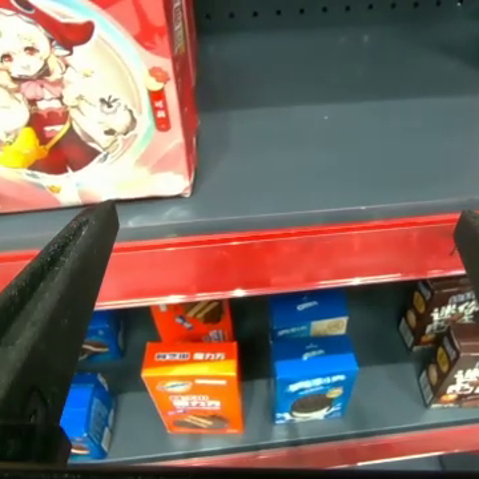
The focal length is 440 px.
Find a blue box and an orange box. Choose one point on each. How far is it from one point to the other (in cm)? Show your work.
Blue box: pixel (314, 379), depth ≈ 50.5 cm
Orange box: pixel (192, 386), depth ≈ 47.9 cm
Offset across the image ≈ 13.8 cm
Depth offset = 50.5 - 47.9 = 2.6 cm
Straight-line distance = √(offset across the image² + depth offset²) = √(13.8² + 2.6²) = 14.0 cm
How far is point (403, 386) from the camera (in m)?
0.613
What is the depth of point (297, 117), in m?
0.337
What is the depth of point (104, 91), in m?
0.220
